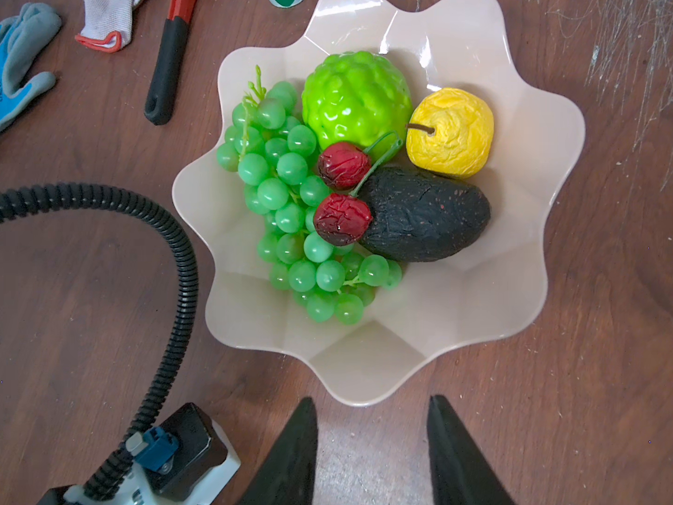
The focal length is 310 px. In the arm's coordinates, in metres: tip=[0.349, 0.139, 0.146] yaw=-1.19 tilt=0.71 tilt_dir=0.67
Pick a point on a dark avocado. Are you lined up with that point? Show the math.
Dark avocado: pixel (421, 215)
Going straight down, the gripper lands at: (404, 367)
Error right in the image ≈ 0.012 m
Error up in the image ≈ 0.078 m
Image right, in the arm's axes = (cos(yaw), sin(yaw)) = (cos(-1.19), sin(-1.19)) = (0.372, -0.928)
Image up, in the arm's axes = (-sin(yaw), cos(yaw)) = (0.928, 0.372)
Move = error right * image right + error up * image up = 0.012 * (0.372, -0.928) + 0.078 * (0.928, 0.372) = (0.077, 0.018) m
New position = tip + move = (0.349, 0.139) + (0.077, 0.018) = (0.426, 0.157) m
Length of the move = sqrt(0.077^2 + 0.018^2) = 0.079 m
Lined up (within 0.02 m)? 0.079 >= 0.02, so no
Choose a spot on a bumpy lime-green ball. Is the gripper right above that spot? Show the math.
Bumpy lime-green ball: pixel (357, 97)
Going straight down, the gripper lands at: (404, 367)
Error right in the image ≈ -0.022 m
Error up in the image ≈ 0.142 m
Image right, in the arm's axes = (cos(yaw), sin(yaw)) = (cos(-1.19), sin(-1.19)) = (0.372, -0.928)
Image up, in the arm's axes = (-sin(yaw), cos(yaw)) = (0.928, 0.372)
Move = error right * image right + error up * image up = -0.022 * (0.372, -0.928) + 0.142 * (0.928, 0.372) = (0.124, 0.073) m
New position = tip + move = (0.349, 0.139) + (0.124, 0.073) = (0.473, 0.212) m
Length of the move = sqrt(0.124^2 + 0.073^2) = 0.144 m
Lined up (within 0.02 m)? 0.144 >= 0.02, so no
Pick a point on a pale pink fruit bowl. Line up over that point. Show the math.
Pale pink fruit bowl: pixel (499, 302)
Going straight down, the gripper lands at: (404, 367)
Error right in the image ≈ 0.051 m
Error up in the image ≈ 0.032 m
Image right, in the arm's axes = (cos(yaw), sin(yaw)) = (cos(-1.19), sin(-1.19)) = (0.372, -0.928)
Image up, in the arm's axes = (-sin(yaw), cos(yaw)) = (0.928, 0.372)
Move = error right * image right + error up * image up = 0.051 * (0.372, -0.928) + 0.032 * (0.928, 0.372) = (0.049, -0.035) m
New position = tip + move = (0.349, 0.139) + (0.049, -0.035) = (0.398, 0.104) m
Length of the move = sqrt(0.049^2 + (-0.035)^2) = 0.060 m
Lined up before moving (within 0.02 m)? 0.060 >= 0.02, so no
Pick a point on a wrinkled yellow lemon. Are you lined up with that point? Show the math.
Wrinkled yellow lemon: pixel (451, 132)
Going straight down, the gripper lands at: (404, 367)
Error right in the image ≈ 0.031 m
Error up in the image ≈ 0.117 m
Image right, in the arm's axes = (cos(yaw), sin(yaw)) = (cos(-1.19), sin(-1.19)) = (0.372, -0.928)
Image up, in the arm's axes = (-sin(yaw), cos(yaw)) = (0.928, 0.372)
Move = error right * image right + error up * image up = 0.031 * (0.372, -0.928) + 0.117 * (0.928, 0.372) = (0.120, 0.015) m
New position = tip + move = (0.349, 0.139) + (0.120, 0.015) = (0.469, 0.154) m
Length of the move = sqrt(0.120^2 + 0.015^2) = 0.121 m
Lined up (within 0.02 m)? 0.121 >= 0.02, so no
